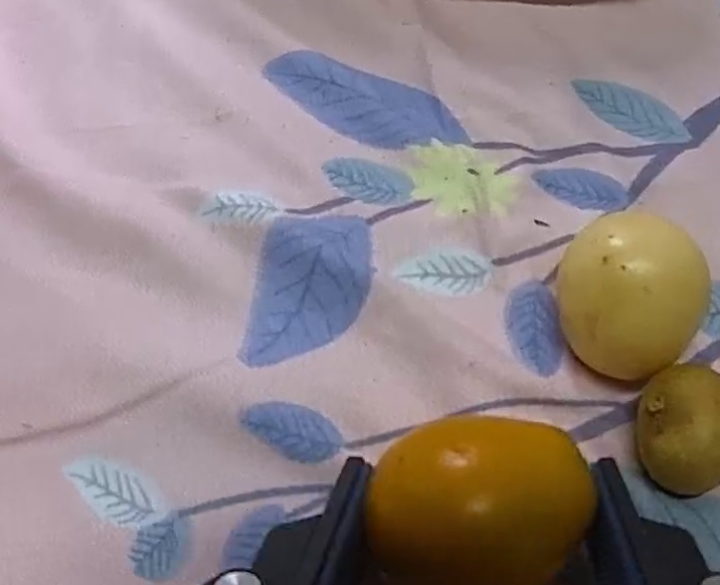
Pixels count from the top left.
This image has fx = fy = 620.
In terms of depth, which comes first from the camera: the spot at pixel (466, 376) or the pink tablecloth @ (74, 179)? spot at pixel (466, 376)
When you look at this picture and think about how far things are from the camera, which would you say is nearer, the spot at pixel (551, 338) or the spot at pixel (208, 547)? spot at pixel (208, 547)
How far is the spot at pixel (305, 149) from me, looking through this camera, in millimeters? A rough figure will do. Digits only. 177
